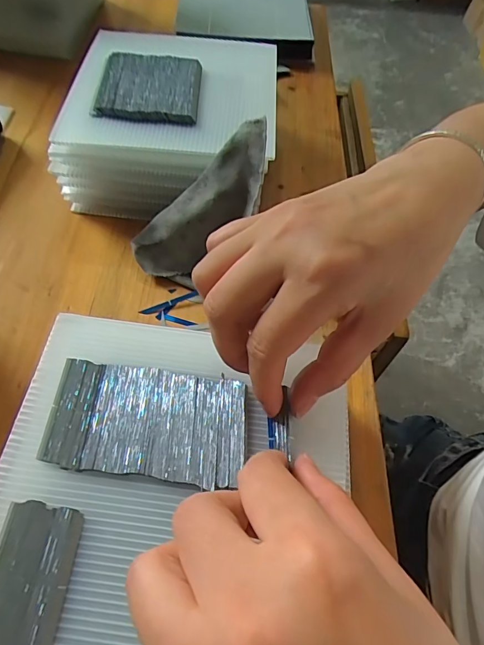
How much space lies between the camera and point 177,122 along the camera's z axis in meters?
0.314

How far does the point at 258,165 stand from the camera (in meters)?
0.280

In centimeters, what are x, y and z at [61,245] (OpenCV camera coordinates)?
(-14.5, -6.2, 33.5)

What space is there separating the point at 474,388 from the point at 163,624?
1.219m

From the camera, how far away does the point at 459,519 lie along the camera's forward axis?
0.316m

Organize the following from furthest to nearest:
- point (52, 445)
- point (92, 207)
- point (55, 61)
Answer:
point (55, 61) > point (92, 207) > point (52, 445)

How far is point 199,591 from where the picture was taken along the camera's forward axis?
11.8 cm

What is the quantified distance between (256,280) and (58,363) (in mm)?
120

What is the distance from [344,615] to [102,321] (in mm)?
183

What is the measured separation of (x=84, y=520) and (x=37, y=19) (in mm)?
491

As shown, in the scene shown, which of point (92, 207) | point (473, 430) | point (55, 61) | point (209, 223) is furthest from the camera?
point (473, 430)

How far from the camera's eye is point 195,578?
0.401ft

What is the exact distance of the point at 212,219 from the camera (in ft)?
0.986

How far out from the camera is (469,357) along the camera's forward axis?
46.49 inches

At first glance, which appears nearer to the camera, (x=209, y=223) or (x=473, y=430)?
(x=209, y=223)

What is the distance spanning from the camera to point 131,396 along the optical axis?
0.207 m

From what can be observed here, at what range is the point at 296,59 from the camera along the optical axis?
1.599 feet

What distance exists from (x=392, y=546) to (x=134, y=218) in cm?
30.4

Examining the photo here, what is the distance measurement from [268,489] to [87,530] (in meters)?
0.095

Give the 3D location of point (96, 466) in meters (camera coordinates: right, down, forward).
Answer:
(-0.067, 0.066, 0.190)

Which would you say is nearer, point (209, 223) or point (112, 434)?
point (112, 434)

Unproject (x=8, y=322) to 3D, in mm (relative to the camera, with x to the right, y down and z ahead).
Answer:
(-165, 0, 295)
